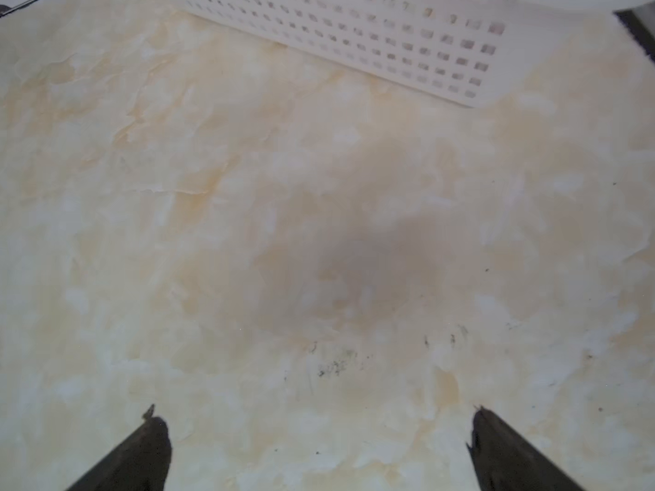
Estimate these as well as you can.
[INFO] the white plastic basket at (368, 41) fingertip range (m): 0.202
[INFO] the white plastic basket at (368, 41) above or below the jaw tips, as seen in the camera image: above
